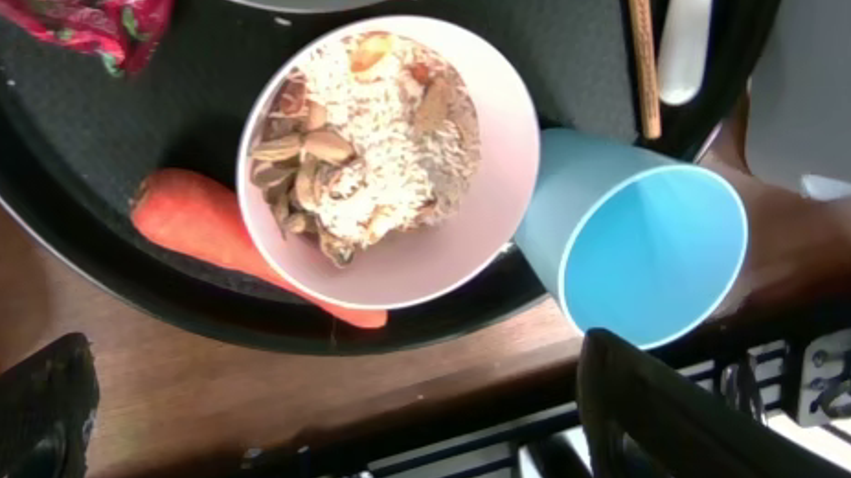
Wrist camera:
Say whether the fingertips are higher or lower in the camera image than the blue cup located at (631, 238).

lower

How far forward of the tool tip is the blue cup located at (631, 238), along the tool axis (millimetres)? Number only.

154

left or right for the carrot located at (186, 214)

left

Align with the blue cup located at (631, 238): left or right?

right

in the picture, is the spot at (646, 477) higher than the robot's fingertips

no

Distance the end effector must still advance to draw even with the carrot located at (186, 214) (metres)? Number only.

0.129

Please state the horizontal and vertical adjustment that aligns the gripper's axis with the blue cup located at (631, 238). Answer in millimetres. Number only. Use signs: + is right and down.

[131, 82]

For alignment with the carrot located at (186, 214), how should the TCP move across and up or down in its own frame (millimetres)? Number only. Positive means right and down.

[-61, 53]

